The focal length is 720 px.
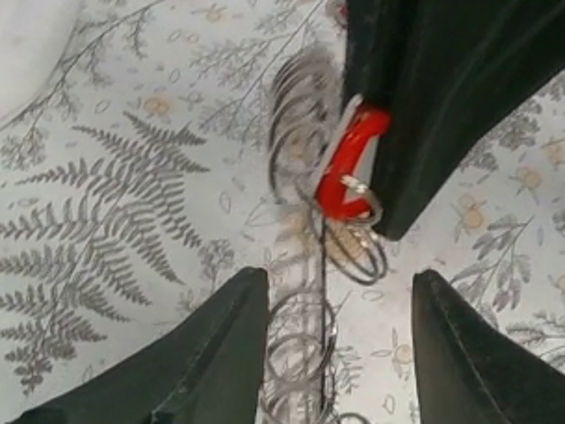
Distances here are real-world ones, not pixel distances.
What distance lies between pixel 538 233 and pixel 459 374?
0.320 meters

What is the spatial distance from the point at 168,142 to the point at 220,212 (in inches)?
2.08

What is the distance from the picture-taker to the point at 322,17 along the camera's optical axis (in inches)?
18.09

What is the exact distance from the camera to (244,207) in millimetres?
384

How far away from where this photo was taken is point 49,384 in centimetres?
33.2

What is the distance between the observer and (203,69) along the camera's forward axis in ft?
1.414

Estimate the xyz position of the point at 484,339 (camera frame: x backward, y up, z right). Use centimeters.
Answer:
(-10.4, -1.9, 2.9)

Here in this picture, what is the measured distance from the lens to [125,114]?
41.0 cm

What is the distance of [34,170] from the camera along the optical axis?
1.272 feet

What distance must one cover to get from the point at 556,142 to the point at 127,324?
0.265 m

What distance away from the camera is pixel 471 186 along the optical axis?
401 millimetres

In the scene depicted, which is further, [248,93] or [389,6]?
[248,93]

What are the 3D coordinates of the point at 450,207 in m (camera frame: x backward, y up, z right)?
(-0.393, 0.003, 0.093)

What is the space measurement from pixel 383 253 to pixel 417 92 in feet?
0.835

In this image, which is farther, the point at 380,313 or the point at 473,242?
the point at 473,242

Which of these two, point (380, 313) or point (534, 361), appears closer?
point (534, 361)

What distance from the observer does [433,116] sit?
12.7cm
